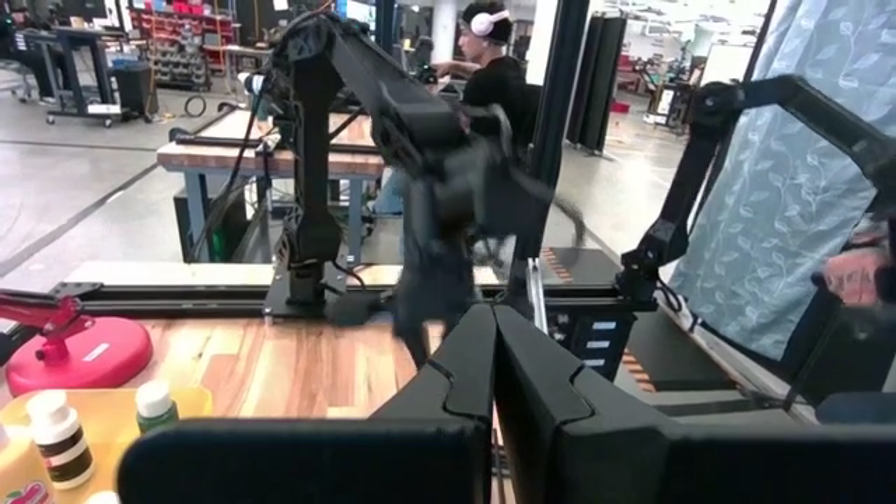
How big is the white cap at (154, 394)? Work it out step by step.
Physical span ≈ 3.2 cm
Endpoints: (154, 381), (154, 416)
Span in the image = 416 - 381 = 35 px
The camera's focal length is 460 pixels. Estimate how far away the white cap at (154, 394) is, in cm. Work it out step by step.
Depth = focal length * physical span / span in the image = 460 * 3.2 / 35 = 42.1 cm
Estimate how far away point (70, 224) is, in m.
2.751
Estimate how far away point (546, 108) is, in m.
0.657
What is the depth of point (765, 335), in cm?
204.0
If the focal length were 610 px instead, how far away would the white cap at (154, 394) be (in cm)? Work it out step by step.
Depth = focal length * physical span / span in the image = 610 * 3.2 / 35 = 55.8 cm
